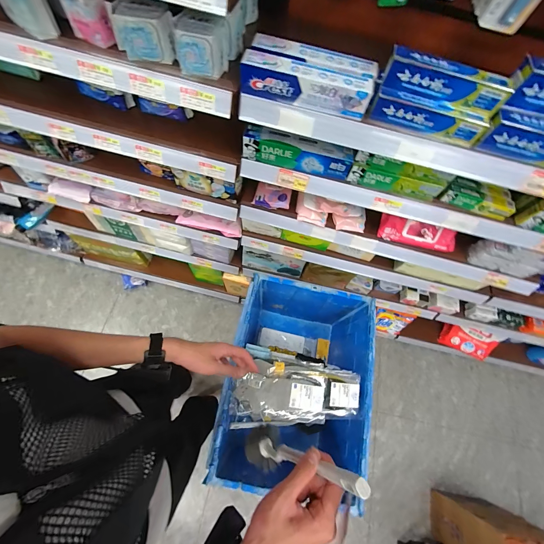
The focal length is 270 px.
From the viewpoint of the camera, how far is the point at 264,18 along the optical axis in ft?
1.84

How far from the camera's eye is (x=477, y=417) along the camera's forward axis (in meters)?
1.50

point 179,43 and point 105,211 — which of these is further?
point 105,211

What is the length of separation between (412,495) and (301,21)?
6.323 feet

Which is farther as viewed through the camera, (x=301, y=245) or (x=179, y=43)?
(x=301, y=245)

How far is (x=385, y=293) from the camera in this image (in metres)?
1.19

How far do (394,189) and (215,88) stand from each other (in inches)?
16.52

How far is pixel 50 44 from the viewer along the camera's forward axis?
1.484ft

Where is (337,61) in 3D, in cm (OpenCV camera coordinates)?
(11.0, -35.0, 44.8)

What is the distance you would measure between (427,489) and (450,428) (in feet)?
1.08

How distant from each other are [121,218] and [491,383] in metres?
2.08

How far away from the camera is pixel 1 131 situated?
0.73 m

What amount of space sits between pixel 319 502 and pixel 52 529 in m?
0.27

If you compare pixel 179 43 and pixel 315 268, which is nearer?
pixel 179 43

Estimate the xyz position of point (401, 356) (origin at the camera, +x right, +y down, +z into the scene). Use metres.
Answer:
(0.756, 0.494, 1.573)

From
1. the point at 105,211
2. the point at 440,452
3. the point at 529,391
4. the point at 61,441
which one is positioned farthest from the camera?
the point at 529,391

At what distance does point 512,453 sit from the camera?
4.743 ft

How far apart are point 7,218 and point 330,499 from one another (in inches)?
64.93

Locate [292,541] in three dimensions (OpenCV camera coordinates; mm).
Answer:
(23, 306, 305)

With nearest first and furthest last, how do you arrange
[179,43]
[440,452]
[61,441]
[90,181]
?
[61,441] → [179,43] → [90,181] → [440,452]

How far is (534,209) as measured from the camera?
57.4 cm

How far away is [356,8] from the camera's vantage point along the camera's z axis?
540mm

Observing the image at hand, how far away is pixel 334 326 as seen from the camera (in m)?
1.17
